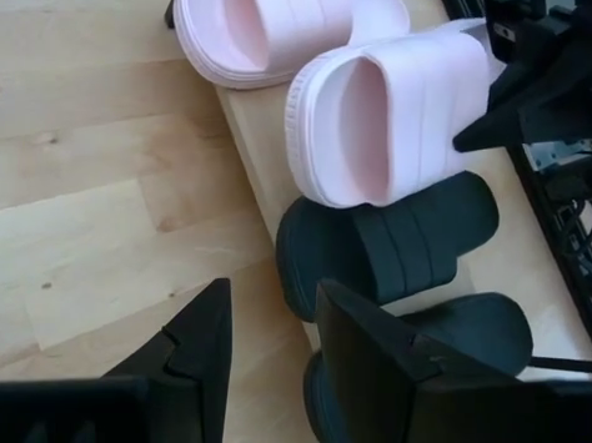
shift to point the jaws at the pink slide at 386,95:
0.076 m to the right, then 0.045 m up
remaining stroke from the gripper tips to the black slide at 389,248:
0.156 m
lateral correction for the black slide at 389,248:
right
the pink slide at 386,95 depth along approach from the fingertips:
0.150 m
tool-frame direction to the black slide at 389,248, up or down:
down
